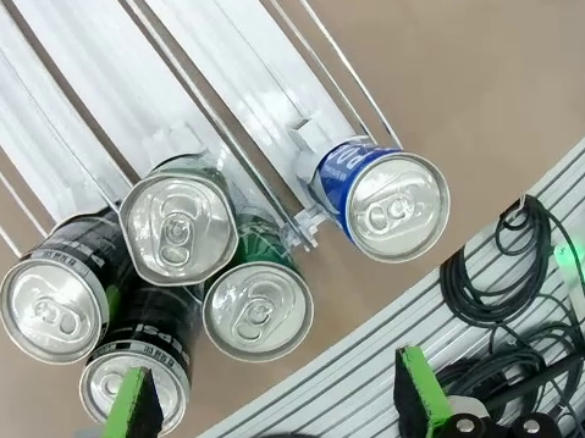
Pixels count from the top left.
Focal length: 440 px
Q1. The green can at <258, 305> is the goal: which vertical direction on screen gets the blue can at <386, 195> there?
A1. down

Q2. Is the blue can at <386, 195> more than 30 mm wide from edge to edge? Yes or no?
A2. Yes

Q3. The green can at <258, 305> is where the blue can at <386, 195> has to end up. Which way does it move, left or right?
A3. left

